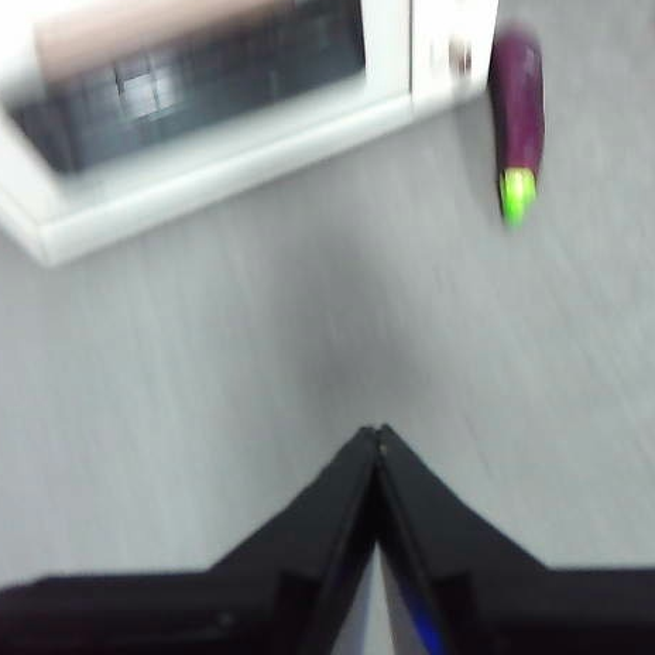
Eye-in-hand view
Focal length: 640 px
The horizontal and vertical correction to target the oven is 115 millimeters left and 63 millimeters up.
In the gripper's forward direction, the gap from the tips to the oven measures 328 millimeters.
